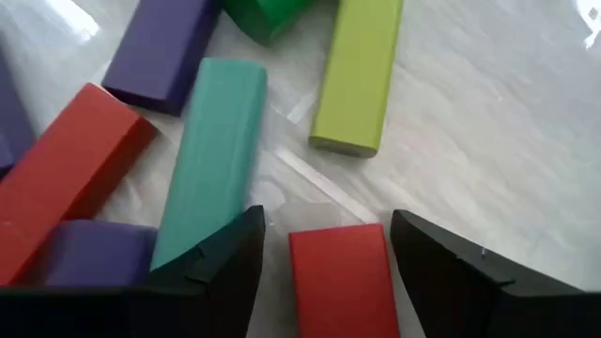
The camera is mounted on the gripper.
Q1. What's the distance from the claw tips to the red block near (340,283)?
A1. 2.2 cm

